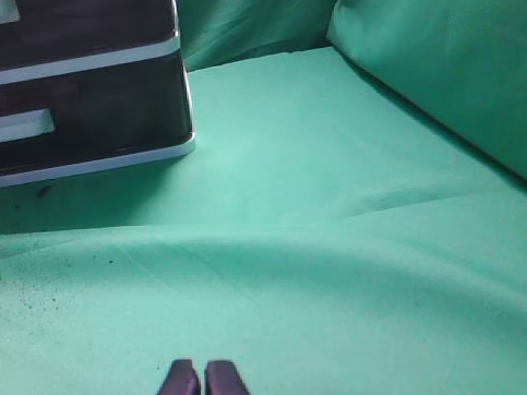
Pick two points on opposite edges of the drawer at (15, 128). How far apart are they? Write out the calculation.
Real span ≈ 9.0 cm
Opposite edges: (7, 85), (25, 181)
Span in pixels = √((25 − 7)² + (181 − 85)²) = 98 px
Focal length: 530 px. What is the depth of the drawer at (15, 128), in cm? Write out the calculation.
Distance = focal length × real span / span in pixels = 530 × 9.0 / 98 = 48.7 cm
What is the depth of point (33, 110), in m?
0.47
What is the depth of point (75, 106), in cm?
46.7
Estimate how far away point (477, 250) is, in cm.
34.4
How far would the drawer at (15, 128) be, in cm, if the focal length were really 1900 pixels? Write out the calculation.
Distance = focal length × real span / span in pixels = 1900 × 9.0 / 98 = 174.5 cm
